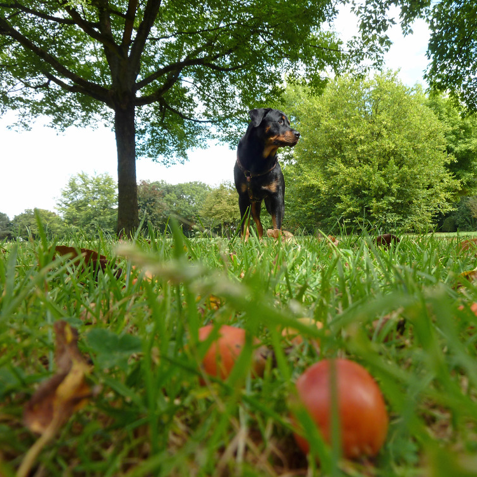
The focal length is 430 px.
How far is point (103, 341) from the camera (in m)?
0.85
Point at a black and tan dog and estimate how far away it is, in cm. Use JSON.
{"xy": [262, 167], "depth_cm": 252.5}
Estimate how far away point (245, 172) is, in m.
2.54
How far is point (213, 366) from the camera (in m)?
0.83
